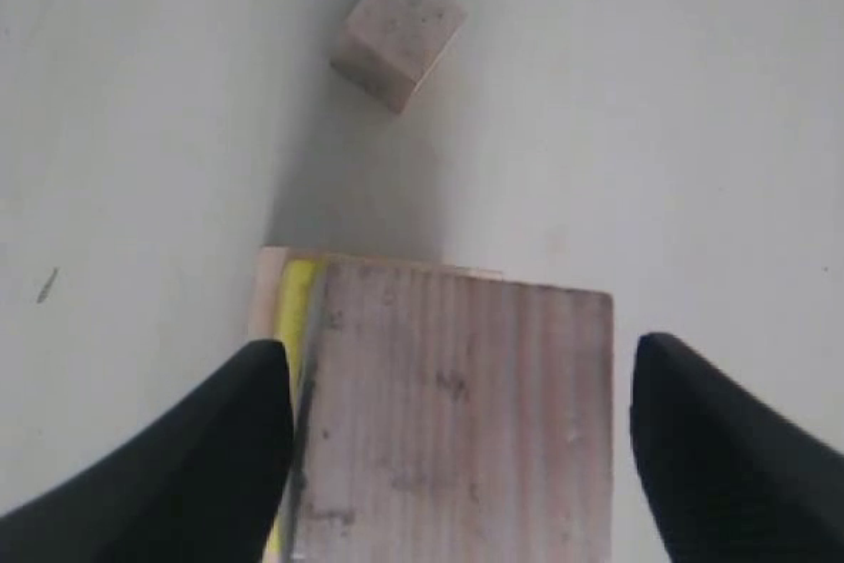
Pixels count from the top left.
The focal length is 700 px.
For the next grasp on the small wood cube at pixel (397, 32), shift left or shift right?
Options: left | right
left
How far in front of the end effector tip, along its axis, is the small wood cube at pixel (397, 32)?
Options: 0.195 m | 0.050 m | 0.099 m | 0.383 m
0.195 m
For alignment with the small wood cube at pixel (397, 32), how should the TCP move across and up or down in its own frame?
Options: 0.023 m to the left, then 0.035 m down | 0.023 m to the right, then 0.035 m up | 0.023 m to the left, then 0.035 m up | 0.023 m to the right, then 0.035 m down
0.023 m to the left, then 0.035 m up
